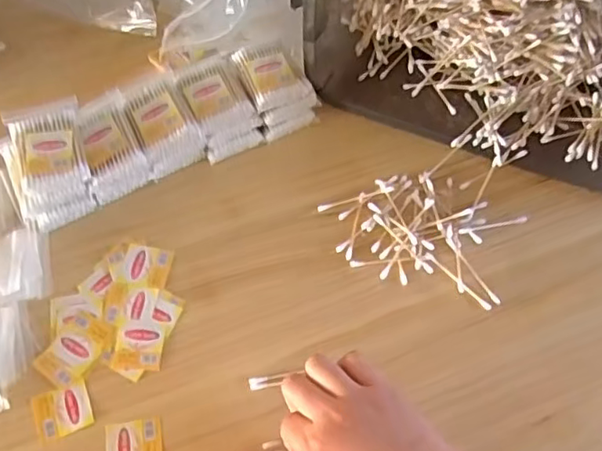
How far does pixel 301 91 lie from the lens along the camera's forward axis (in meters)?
0.572

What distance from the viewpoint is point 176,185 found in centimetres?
57.0

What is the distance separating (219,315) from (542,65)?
40.4 cm

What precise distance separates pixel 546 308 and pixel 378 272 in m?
0.143

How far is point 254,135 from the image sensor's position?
58.2 cm

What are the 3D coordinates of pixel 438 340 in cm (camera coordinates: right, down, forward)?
(11.3, 9.4, 48.8)

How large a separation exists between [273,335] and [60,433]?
18.3cm

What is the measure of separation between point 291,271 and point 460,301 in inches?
5.73

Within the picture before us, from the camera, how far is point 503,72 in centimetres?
59.7

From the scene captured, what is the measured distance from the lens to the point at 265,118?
57.4 centimetres

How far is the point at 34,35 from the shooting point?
0.668 meters

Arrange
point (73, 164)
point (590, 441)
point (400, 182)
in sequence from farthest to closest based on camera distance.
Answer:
1. point (400, 182)
2. point (73, 164)
3. point (590, 441)

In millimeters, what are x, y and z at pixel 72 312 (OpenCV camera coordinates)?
(-197, 75, 503)

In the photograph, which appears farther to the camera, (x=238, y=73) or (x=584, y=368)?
(x=238, y=73)

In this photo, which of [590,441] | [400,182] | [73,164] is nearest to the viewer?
[590,441]

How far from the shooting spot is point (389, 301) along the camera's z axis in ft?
1.657

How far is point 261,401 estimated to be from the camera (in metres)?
0.465

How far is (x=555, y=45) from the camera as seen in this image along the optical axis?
59.9 cm

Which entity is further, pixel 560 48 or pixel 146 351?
pixel 560 48

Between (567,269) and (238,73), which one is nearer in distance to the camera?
(567,269)

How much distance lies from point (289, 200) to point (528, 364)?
0.815 ft

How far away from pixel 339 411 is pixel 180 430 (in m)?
0.145

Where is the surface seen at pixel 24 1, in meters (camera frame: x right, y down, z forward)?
(-0.322, -0.260, 0.677)
